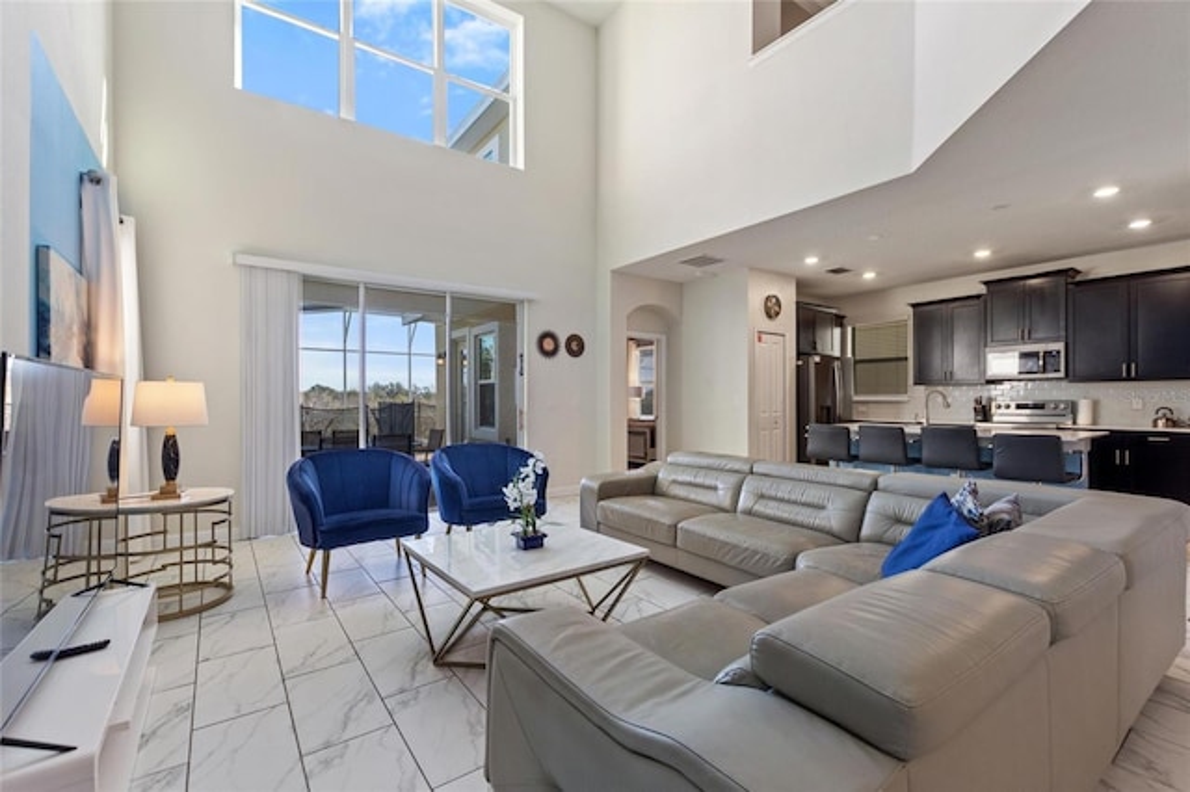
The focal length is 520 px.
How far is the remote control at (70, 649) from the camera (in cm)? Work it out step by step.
Opposite edges: (30, 658), (109, 644)
True size parallel to the image plane ≈ 24.5 cm
Apparent size = √((109 − 30)² + (658 − 644)²) = 80 px
Distance from the camera = focal length × true size / apparent size = 520 × 24.5 / 80 = 159.2 cm
